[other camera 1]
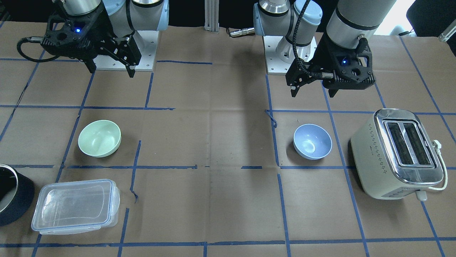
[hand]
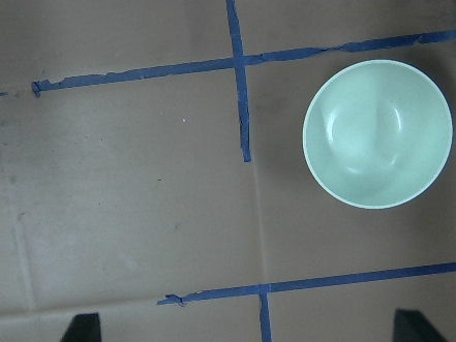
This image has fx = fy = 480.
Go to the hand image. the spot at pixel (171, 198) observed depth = 0.50 meters
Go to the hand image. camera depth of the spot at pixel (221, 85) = 0.48 meters
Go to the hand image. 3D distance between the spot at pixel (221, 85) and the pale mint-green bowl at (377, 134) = 0.17 meters
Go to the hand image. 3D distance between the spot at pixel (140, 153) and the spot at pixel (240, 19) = 0.17 meters
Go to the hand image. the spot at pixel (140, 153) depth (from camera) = 0.49 meters
